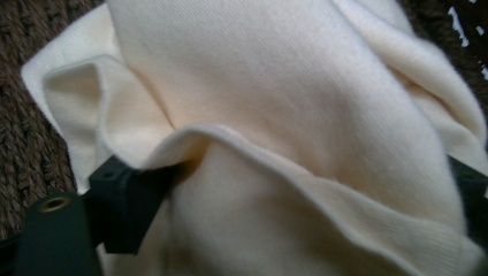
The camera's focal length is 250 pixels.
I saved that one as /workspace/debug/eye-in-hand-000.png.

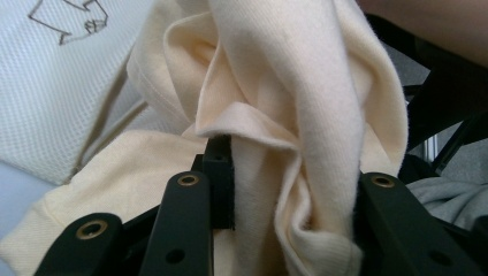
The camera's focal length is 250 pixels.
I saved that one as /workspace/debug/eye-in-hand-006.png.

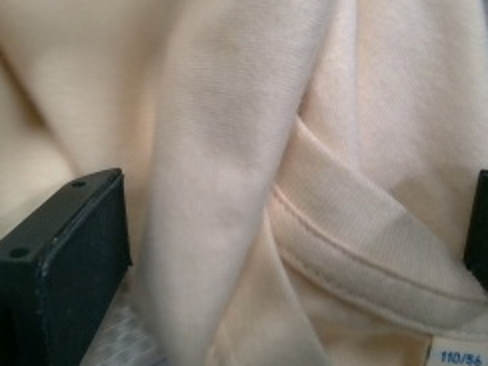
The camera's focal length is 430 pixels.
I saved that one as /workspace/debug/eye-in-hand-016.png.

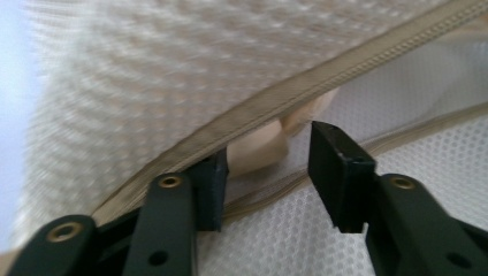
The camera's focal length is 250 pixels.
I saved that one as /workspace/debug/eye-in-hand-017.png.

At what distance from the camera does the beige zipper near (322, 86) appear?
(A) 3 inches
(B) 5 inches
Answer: (A) 3 inches
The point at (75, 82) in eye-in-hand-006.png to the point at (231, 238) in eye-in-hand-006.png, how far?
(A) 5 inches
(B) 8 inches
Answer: (B) 8 inches
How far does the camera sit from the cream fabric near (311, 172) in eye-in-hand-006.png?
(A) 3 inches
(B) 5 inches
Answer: (A) 3 inches
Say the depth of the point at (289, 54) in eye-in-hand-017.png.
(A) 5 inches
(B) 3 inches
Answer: (B) 3 inches
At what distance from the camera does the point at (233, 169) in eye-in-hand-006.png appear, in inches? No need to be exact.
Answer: 3 inches
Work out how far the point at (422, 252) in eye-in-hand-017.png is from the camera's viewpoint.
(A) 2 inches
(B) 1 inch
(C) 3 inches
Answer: (A) 2 inches
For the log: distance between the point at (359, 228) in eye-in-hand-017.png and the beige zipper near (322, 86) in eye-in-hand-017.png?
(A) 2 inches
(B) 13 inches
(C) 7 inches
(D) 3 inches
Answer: (A) 2 inches
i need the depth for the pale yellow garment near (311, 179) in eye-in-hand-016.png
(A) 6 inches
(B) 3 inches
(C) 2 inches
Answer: (B) 3 inches
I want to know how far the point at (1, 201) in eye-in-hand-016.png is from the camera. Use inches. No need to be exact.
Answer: 4 inches
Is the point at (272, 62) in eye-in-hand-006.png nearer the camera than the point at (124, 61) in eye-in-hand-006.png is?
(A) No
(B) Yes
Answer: (B) Yes
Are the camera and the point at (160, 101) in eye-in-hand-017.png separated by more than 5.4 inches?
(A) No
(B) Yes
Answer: (A) No
